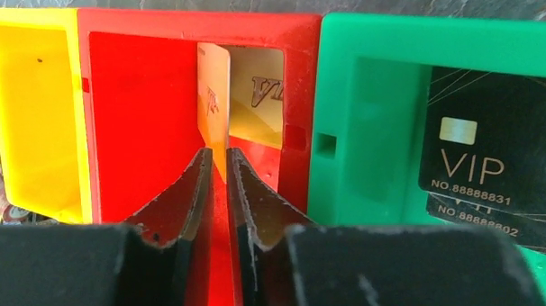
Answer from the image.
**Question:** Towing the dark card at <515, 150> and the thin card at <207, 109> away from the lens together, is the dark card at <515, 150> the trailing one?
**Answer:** yes

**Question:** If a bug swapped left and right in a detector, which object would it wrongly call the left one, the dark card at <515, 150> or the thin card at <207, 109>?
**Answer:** the dark card

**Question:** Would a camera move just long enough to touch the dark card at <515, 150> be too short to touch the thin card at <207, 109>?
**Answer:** yes

